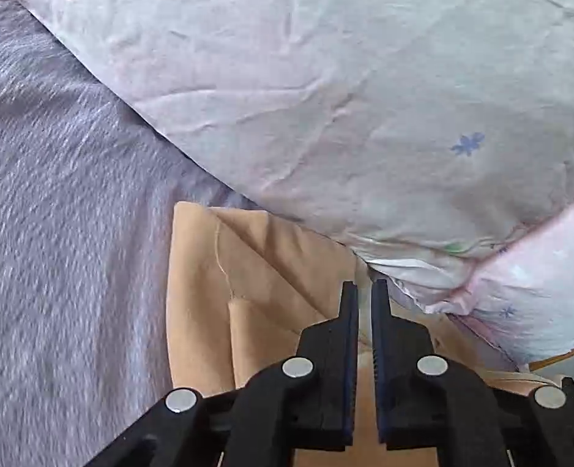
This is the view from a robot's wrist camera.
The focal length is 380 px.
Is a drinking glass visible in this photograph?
No, there is no drinking glass visible in the photograph.

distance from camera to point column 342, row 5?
Approximately 12.8 cm

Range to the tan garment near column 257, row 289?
Approximately 18.9 cm

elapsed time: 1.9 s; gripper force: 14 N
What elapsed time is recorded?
1.9 s

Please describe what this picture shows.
The picture shows a black gripper positioned over a folded tan cloth item lying on a greyish-purple surface, beside a large piece of pale fabric with a few small coloured motifs.

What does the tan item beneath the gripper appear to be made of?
It appears to be made of soft woven or knitted fabric.

